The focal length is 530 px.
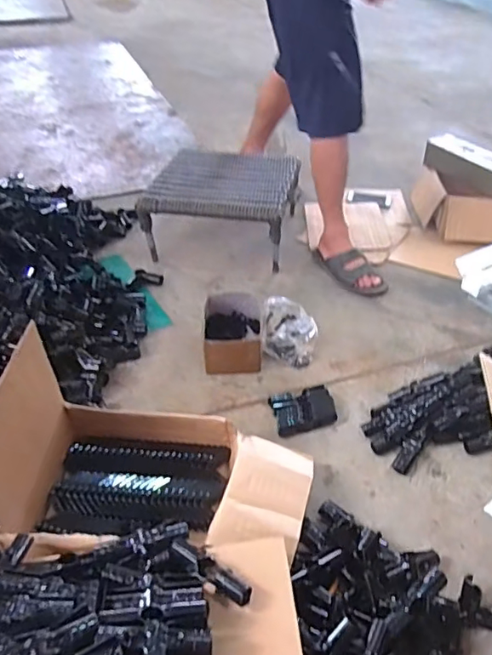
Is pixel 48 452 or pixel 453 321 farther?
pixel 453 321

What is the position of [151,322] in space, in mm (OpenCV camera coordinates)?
(-235, -9, 1385)

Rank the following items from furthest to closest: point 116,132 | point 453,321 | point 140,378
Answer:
point 116,132, point 453,321, point 140,378

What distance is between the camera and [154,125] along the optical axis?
2.485 m

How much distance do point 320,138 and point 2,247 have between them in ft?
2.966

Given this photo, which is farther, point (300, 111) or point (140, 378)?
point (300, 111)

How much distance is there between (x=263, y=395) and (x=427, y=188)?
100.2 cm

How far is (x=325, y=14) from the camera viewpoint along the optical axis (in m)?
1.240

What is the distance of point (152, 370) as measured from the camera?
1.287m

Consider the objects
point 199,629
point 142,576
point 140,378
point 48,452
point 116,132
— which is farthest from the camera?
point 116,132

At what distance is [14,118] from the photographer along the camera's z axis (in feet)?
8.518

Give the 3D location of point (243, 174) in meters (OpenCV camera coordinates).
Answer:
(-0.002, -0.465, 1.664)

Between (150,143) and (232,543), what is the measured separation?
1.954m

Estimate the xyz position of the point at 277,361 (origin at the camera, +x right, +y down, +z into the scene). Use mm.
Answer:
(78, 85, 1292)

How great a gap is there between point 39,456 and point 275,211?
852 millimetres

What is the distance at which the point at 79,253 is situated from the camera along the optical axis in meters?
1.612

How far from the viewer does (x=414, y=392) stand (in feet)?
3.671

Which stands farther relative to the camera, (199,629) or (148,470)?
(148,470)

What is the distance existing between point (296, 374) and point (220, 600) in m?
0.621

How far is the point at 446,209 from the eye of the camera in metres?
1.646

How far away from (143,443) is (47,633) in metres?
0.465

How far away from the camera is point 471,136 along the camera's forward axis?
2.293 m

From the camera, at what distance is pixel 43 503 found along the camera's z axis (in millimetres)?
963
